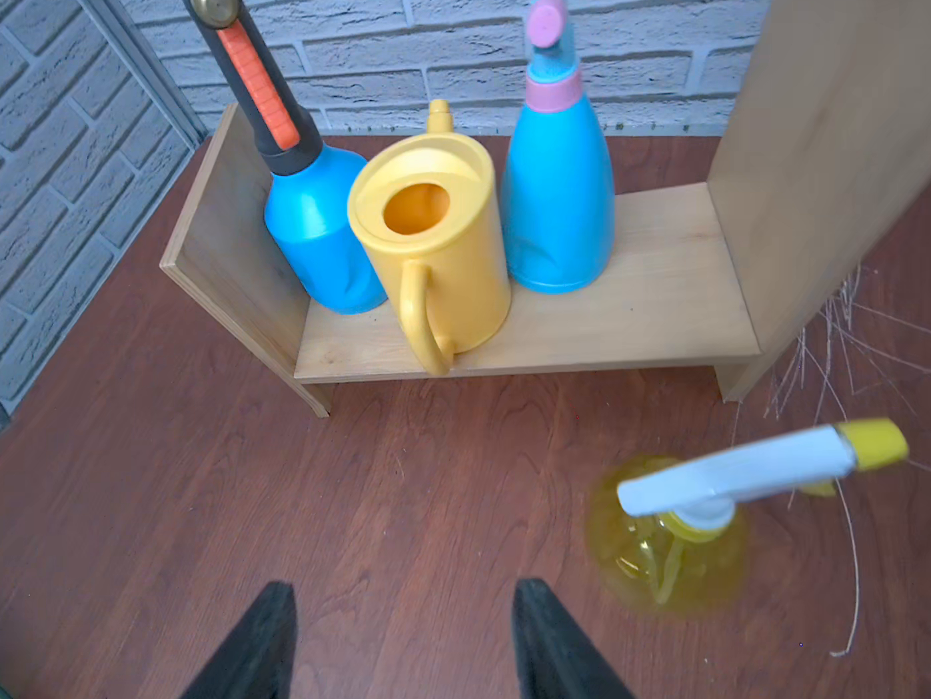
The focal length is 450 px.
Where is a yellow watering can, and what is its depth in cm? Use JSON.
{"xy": [423, 193], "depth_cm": 28.8}
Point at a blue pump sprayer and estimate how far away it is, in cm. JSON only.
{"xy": [556, 187], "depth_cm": 28.2}
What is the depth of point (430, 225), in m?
0.297
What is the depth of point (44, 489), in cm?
52.5
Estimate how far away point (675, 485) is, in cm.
18.4
